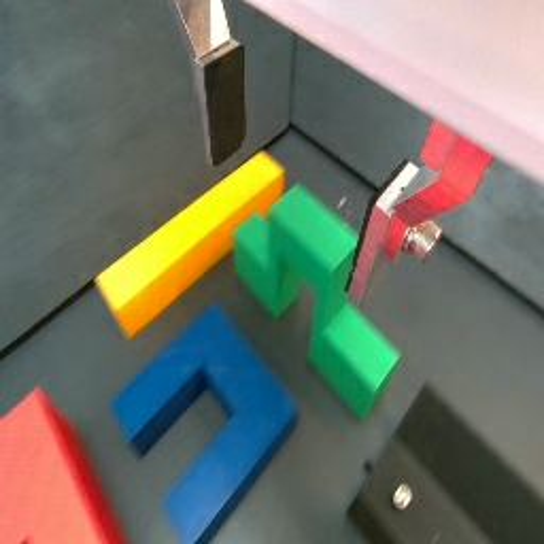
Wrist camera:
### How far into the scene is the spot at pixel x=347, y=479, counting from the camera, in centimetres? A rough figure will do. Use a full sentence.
The z-distance from the camera to the spot at pixel x=347, y=479 is 25 centimetres.

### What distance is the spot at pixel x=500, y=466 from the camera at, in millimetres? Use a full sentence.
The distance between the lens and the spot at pixel x=500, y=466 is 216 millimetres.

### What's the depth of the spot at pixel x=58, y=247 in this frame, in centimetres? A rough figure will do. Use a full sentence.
Looking through the camera, the spot at pixel x=58, y=247 is about 31 centimetres away.

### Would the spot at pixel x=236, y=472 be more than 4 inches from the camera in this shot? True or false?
True

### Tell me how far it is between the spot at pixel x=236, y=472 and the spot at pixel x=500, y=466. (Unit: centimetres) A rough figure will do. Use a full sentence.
Going straight from the spot at pixel x=236, y=472 to the spot at pixel x=500, y=466 covers 17 centimetres.

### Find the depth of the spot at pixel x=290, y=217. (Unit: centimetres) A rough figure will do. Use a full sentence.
The camera is separated from the spot at pixel x=290, y=217 by 24 centimetres.

